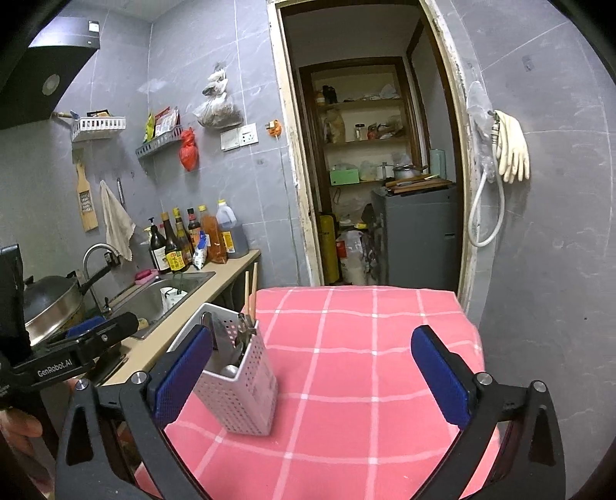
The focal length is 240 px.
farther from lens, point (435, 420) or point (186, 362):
point (435, 420)
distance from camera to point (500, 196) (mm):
634
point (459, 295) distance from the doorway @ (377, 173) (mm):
1364
